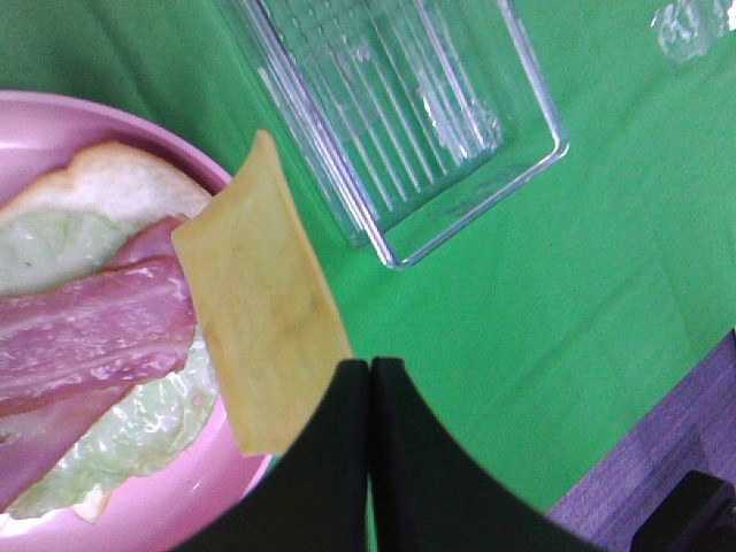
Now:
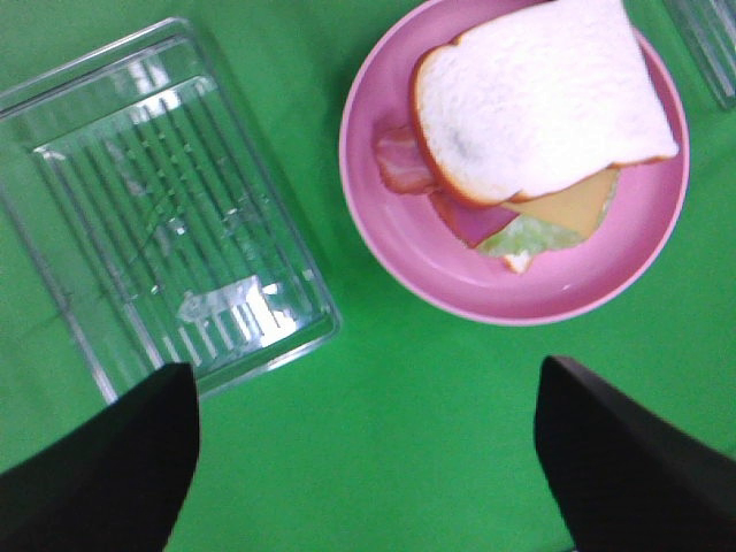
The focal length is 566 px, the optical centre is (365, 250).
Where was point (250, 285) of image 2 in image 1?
out of view
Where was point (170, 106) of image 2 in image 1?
out of view
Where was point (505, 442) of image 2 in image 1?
out of view
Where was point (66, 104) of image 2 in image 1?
out of view
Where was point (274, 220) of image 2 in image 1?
out of view
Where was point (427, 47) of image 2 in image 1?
out of view
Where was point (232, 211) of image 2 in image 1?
out of view
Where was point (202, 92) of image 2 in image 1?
out of view
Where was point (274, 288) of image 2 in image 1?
out of view
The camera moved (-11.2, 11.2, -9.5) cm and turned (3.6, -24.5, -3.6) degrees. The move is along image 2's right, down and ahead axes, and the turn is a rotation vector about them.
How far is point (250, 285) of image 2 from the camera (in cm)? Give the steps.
In image 1: out of view, so can't triangulate
Depth ≈ 35.6 cm
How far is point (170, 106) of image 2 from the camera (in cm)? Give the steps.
In image 1: out of view, so can't triangulate
Depth ≈ 34.9 cm
